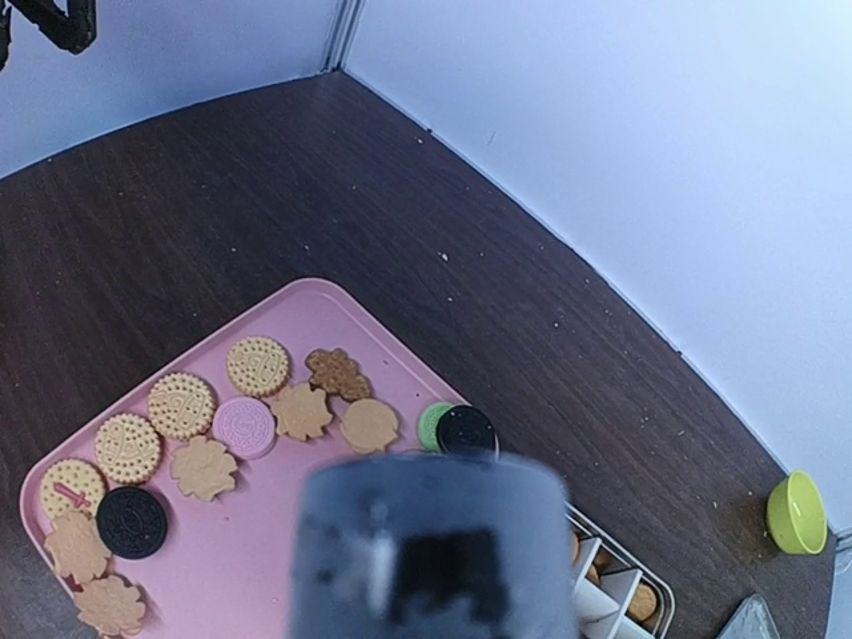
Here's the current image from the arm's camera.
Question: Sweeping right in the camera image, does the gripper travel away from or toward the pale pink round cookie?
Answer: Away from

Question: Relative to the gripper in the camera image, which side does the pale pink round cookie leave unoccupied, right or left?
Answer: Right

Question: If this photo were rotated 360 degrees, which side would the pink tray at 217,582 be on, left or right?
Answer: Left

